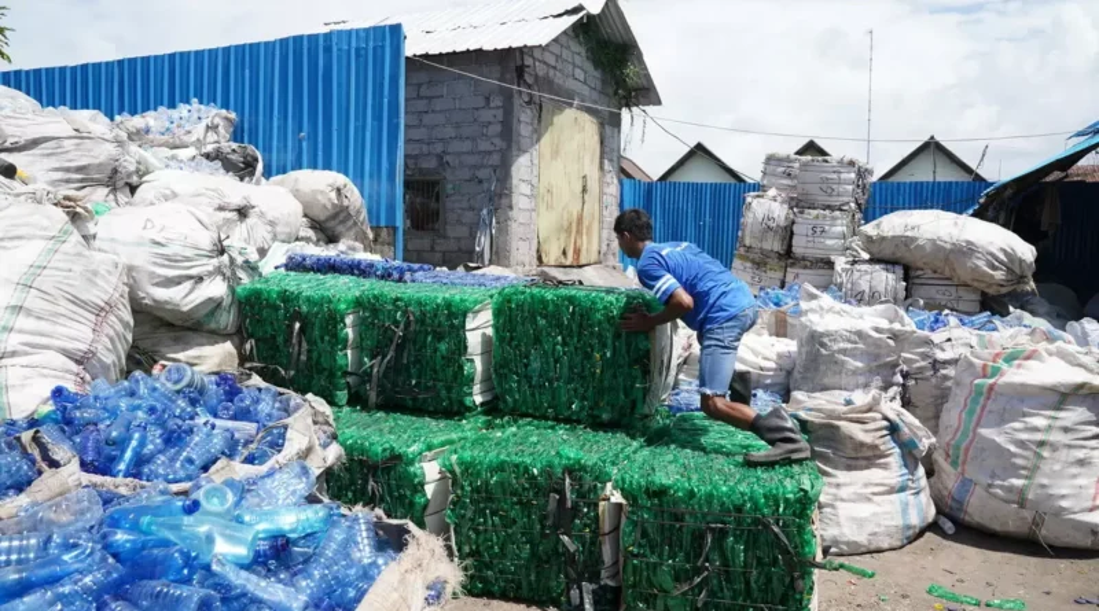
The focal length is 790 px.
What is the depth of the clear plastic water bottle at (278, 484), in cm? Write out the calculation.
Edge pixels: (244, 488), (316, 482)
True span ≈ 28.0 cm
Span in pixels = √((316 - 244)² + (488 - 482)²) = 72 px
Distance = focal length · true span / span in pixels = 790 · 28.0 / 72 = 307.2 cm
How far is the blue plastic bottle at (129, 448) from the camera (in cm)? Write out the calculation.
Edge pixels: (145, 427), (117, 477)
True span ≈ 22.2 cm
Span in pixels = √((145 - 117)² + (477 - 427)²) = 57 px
Distance = focal length · true span / span in pixels = 790 · 22.2 / 57 = 307.7 cm
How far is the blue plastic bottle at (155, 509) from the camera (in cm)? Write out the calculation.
Edge pixels: (103, 522), (200, 506)
True span ≈ 32.2 cm
Span in pixels = √((200 - 103)² + (522 - 506)²) = 98 px
Distance = focal length · true span / span in pixels = 790 · 32.2 / 98 = 259.6 cm
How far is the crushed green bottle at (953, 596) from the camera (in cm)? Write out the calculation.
Edge pixels: (927, 587), (980, 605)
True span ≈ 26.9 cm
Span in pixels = √((980 - 927)² + (605 - 587)²) = 56 px
Distance = focal length · true span / span in pixels = 790 · 26.9 / 56 = 379.5 cm
